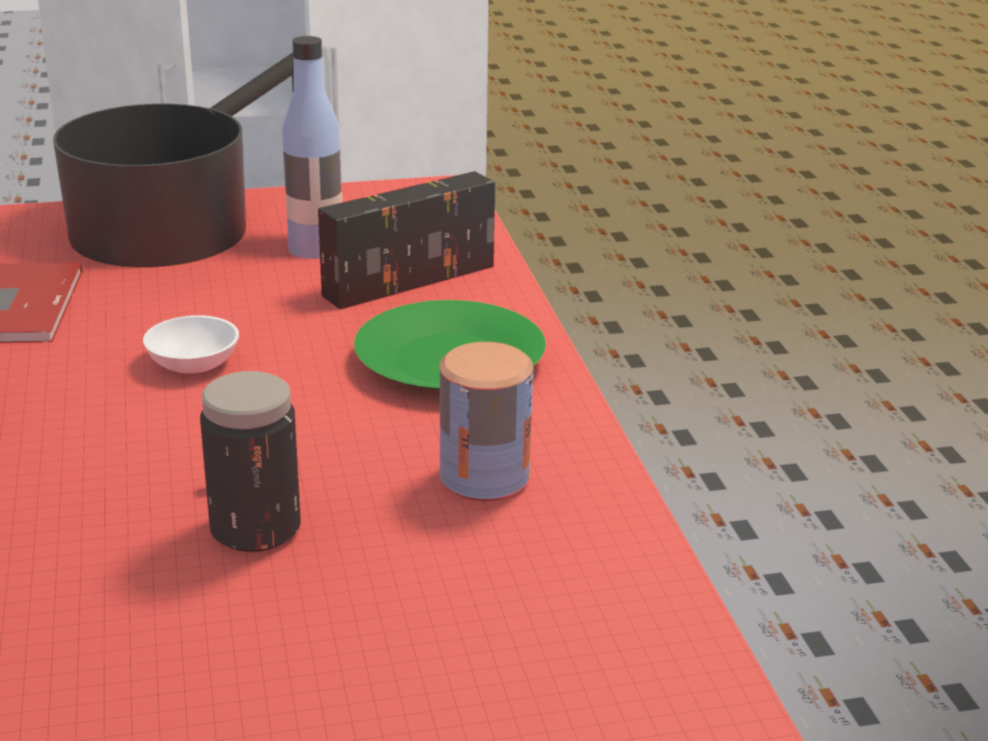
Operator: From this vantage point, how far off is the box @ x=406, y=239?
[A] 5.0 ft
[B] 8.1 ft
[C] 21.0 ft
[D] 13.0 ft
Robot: [A]
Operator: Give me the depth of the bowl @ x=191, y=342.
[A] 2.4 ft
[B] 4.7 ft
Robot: [B]
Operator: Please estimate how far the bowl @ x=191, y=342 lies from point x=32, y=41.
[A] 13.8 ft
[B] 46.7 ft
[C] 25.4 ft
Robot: [A]
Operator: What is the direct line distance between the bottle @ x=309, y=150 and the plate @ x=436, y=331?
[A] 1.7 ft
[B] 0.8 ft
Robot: [B]
